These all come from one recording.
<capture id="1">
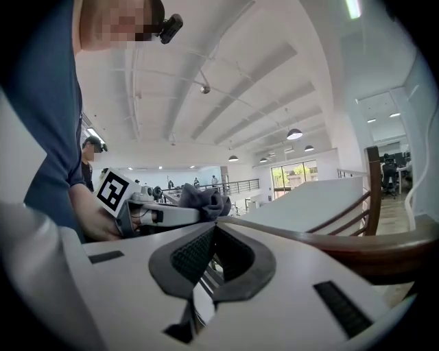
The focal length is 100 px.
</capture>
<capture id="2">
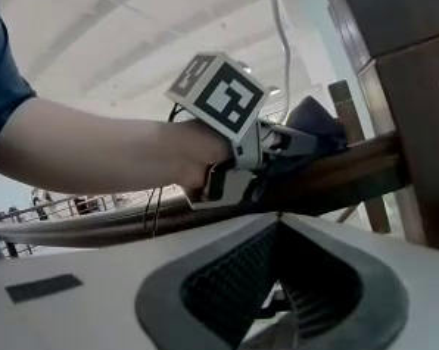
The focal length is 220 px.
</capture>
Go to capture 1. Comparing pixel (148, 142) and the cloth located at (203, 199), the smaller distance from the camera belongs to the cloth located at (203, 199).
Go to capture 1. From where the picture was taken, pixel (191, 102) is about 2.89 metres away.
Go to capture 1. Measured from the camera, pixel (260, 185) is 6.56 metres away.
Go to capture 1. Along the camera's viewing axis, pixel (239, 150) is 6.65 metres out.
